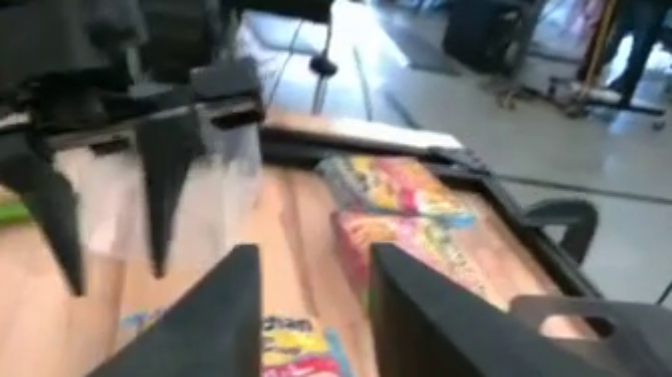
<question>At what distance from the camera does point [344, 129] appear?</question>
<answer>33.0 inches</answer>
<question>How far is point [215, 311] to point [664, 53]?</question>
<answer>233.9 inches</answer>
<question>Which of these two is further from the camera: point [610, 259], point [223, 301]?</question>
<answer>point [610, 259]</answer>
